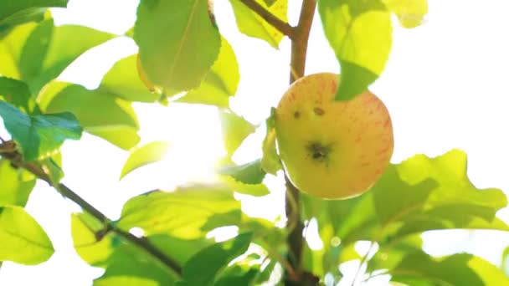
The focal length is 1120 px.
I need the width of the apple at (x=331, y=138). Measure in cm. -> 6.6 cm.
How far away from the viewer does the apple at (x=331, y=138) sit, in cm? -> 57.9 cm.
